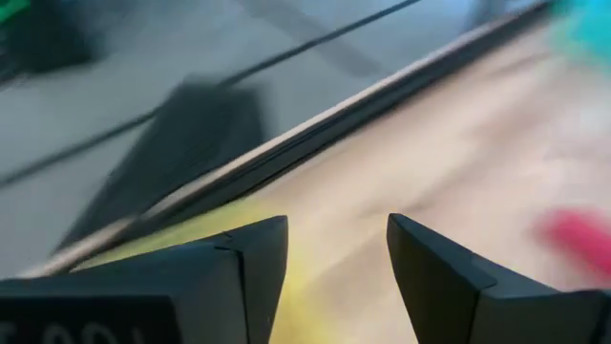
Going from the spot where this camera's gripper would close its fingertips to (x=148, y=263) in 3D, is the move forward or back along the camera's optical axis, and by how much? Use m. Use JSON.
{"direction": "back", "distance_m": 0.052}

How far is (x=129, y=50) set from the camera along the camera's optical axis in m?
1.992

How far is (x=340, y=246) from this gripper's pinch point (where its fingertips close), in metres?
0.144

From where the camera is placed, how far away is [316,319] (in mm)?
213

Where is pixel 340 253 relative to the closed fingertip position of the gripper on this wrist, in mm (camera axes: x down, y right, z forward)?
(43, 15, 134)

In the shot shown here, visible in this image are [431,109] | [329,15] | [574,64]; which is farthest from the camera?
[329,15]

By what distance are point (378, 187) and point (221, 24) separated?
2225 millimetres

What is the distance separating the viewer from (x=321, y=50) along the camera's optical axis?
6.429 ft

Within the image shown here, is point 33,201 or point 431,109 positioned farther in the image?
point 33,201

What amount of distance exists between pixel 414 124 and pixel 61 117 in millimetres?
1938

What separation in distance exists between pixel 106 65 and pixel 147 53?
0.251 metres

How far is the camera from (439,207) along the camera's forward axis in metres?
0.266

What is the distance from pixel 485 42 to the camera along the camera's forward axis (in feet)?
1.366

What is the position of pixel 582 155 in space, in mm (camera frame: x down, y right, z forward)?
(-19, 266, 297)

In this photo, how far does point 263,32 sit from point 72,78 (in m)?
1.188

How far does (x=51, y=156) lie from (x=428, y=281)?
1.883m

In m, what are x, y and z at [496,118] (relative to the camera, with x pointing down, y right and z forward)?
(-0.062, 0.205, 0.334)

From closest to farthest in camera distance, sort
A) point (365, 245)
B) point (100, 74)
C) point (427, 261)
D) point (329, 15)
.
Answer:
point (427, 261)
point (365, 245)
point (100, 74)
point (329, 15)

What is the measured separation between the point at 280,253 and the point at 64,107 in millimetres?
2093

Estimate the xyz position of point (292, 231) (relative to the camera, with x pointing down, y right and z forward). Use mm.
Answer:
(47, -13, 258)

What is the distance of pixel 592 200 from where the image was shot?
0.264m

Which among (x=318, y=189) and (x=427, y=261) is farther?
(x=318, y=189)

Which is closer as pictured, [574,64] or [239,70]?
[574,64]

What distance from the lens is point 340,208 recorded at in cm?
27.0

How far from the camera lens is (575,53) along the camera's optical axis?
385 mm

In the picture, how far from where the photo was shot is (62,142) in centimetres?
149.5

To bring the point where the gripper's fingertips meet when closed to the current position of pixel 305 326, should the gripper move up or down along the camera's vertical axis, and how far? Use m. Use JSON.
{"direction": "down", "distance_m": 0.084}
